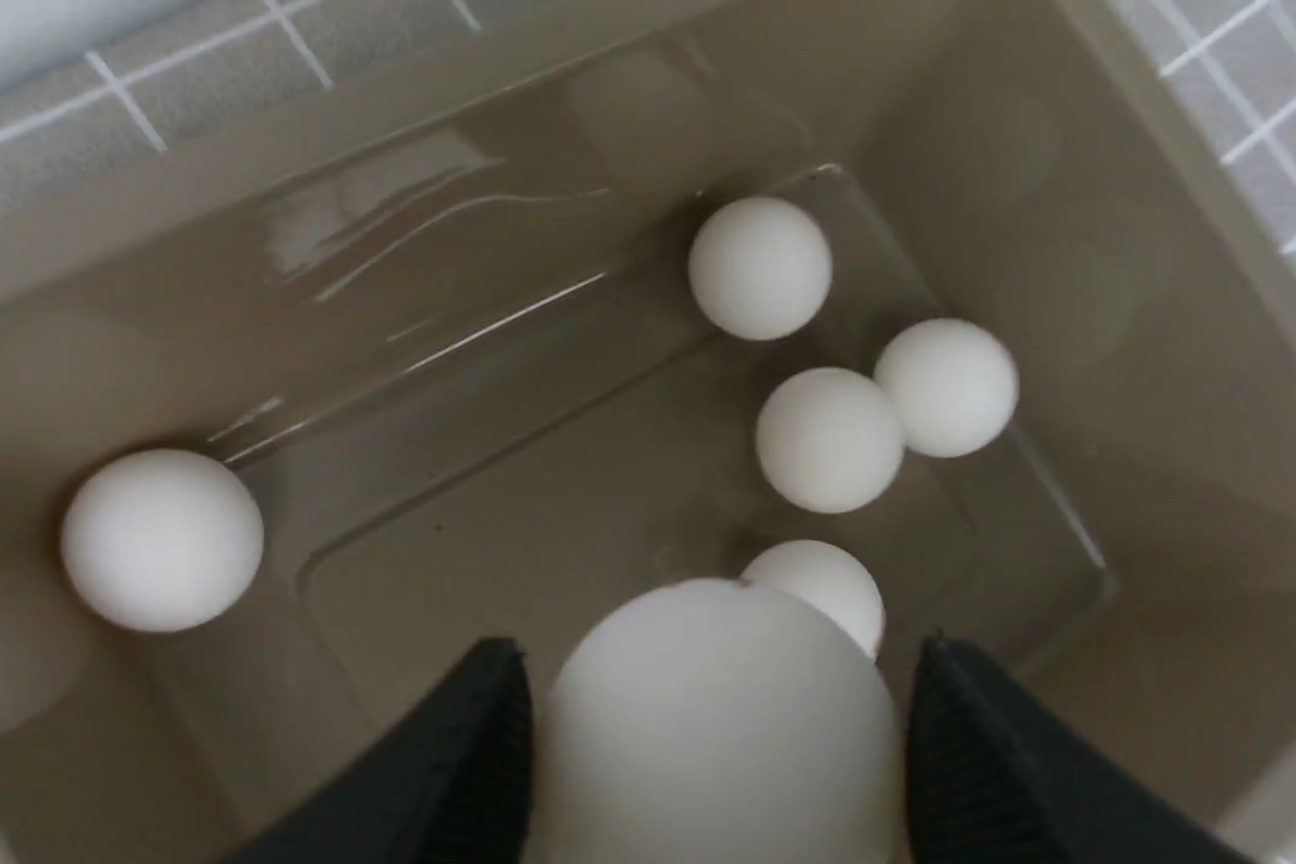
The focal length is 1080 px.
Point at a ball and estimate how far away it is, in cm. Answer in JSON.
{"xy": [162, 532], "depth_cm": 23.6}
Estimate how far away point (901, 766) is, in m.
0.119
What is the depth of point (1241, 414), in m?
0.284
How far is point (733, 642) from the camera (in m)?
0.116
